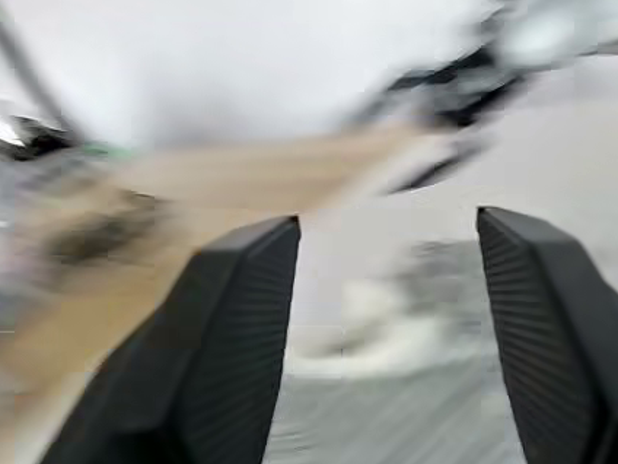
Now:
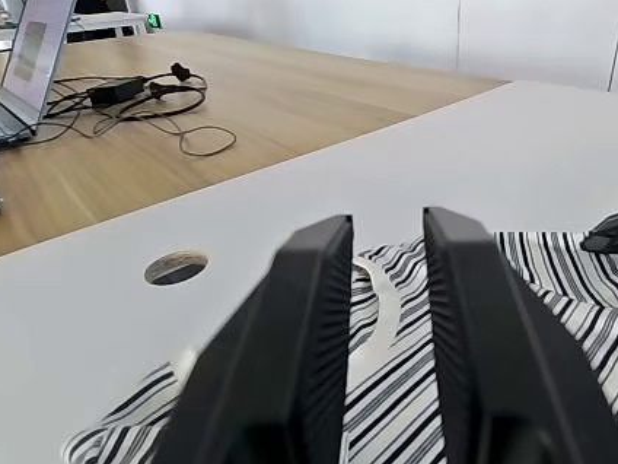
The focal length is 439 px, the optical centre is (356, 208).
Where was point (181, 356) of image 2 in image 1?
out of view
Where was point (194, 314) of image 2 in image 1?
hidden
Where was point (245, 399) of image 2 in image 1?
on the gripper
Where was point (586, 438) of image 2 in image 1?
on the gripper
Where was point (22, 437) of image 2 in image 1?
out of view
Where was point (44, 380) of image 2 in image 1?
out of view
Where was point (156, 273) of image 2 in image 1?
hidden
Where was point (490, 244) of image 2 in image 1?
on the gripper
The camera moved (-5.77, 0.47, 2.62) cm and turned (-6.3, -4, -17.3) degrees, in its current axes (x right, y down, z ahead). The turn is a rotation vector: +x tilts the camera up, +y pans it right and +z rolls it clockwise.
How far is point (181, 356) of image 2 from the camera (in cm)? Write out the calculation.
Match in image 1: out of view, so can't triangulate
Depth by eye: about 31.4 cm
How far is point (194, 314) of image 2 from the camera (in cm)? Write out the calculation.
Match in image 1: hidden, so can't triangulate
Depth by eye: about 35.2 cm
